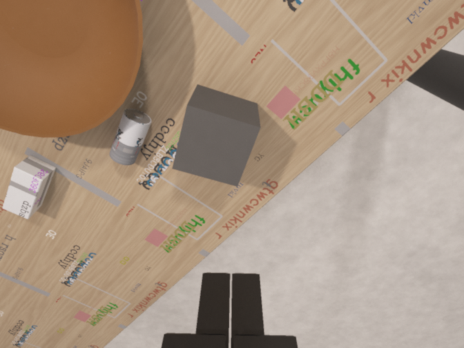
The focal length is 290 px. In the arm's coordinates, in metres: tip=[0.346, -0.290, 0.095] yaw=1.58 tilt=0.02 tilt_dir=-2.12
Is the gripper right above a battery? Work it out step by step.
Battery: pixel (129, 136)
Going straight down, the gripper lands at: (235, 160)
Offset right in the picture ~ -0.099 m
Offset up in the picture ~ 0.003 m
Picture right, in the arm's axes = (cos(yaw), sin(yaw)) = (cos(1.58), sin(1.58)) = (-0.009, 1.000)
Picture up, in the arm's axes = (-sin(yaw), cos(yaw)) = (-1.000, -0.009)
Move = offset right * picture right + offset up * picture up = -0.099 * (-0.009, 1.000) + 0.003 * (-1.000, -0.009) = (-0.002, -0.099) m
New position = tip + move = (0.346, -0.290) + (-0.002, -0.099) = (0.344, -0.389) m
Distance to move = sqrt((-0.002)**2 + (-0.099)**2) = 0.099 m
Lined up (within 0.02 m)? 0.099 >= 0.02, so no
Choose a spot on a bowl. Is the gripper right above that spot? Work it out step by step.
Bowl: pixel (66, 63)
Going straight down, the gripper lands at: (235, 160)
Offset right in the picture ~ -0.151 m
Offset up in the picture ~ 0.062 m
Picture right, in the arm's axes = (cos(yaw), sin(yaw)) = (cos(1.58), sin(1.58)) = (-0.009, 1.000)
Picture up, in the arm's axes = (-sin(yaw), cos(yaw)) = (-1.000, -0.009)
Move = offset right * picture right + offset up * picture up = -0.151 * (-0.009, 1.000) + 0.062 * (-1.000, -0.009) = (-0.061, -0.152) m
New position = tip + move = (0.346, -0.290) + (-0.061, -0.152) = (0.285, -0.442) m
Distance to move = sqrt((-0.061)**2 + (-0.152)**2) = 0.164 m
Lined up (within 0.02 m)? 0.164 >= 0.02, so no
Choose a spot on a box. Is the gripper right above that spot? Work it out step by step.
Box: pixel (28, 186)
Going straight down, the gripper lands at: (235, 160)
Offset right in the picture ~ -0.215 m
Offset up in the picture ~ -0.056 m
Picture right, in the arm's axes = (cos(yaw), sin(yaw)) = (cos(1.58), sin(1.58)) = (-0.009, 1.000)
Picture up, in the arm's axes = (-sin(yaw), cos(yaw)) = (-1.000, -0.009)
Move = offset right * picture right + offset up * picture up = -0.215 * (-0.009, 1.000) + (-0.056) * (-1.000, -0.009) = (0.058, -0.214) m
New position = tip + move = (0.346, -0.290) + (0.058, -0.214) = (0.404, -0.504) m
Distance to move = sqrt(0.058**2 + (-0.214)**2) = 0.222 m
Lined up (within 0.02 m)? 0.222 >= 0.02, so no
